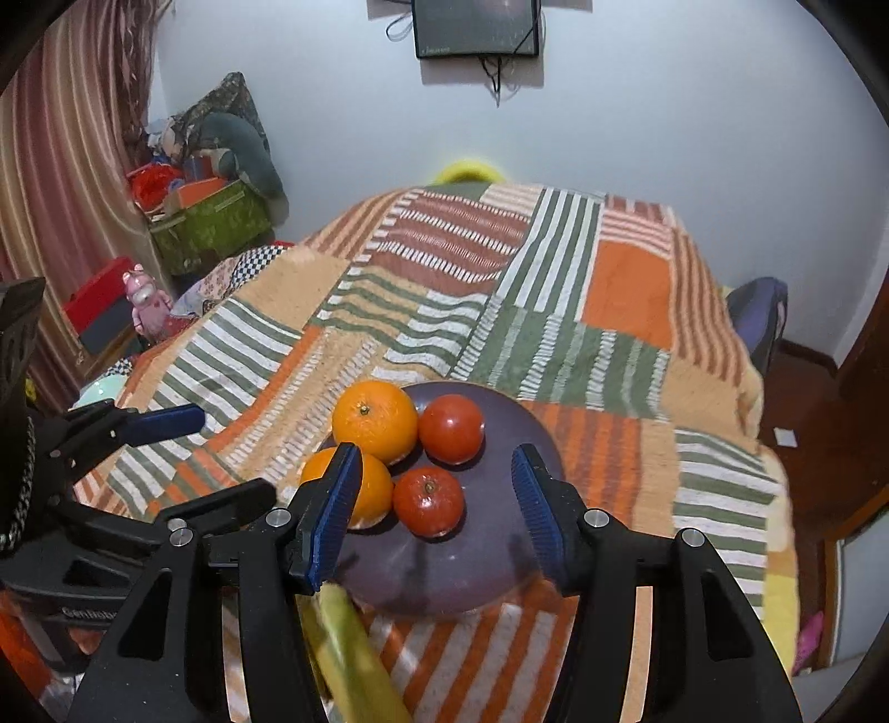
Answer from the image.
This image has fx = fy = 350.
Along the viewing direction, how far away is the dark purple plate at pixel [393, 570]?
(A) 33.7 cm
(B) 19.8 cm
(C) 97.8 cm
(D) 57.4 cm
(B) 19.8 cm

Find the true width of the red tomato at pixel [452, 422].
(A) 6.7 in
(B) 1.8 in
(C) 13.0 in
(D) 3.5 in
(B) 1.8 in

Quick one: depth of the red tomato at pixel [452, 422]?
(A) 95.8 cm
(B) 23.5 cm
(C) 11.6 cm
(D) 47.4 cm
(B) 23.5 cm

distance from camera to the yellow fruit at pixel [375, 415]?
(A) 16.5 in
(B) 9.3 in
(B) 9.3 in

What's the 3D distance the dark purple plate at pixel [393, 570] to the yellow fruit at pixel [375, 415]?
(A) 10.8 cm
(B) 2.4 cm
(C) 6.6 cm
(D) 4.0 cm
(A) 10.8 cm

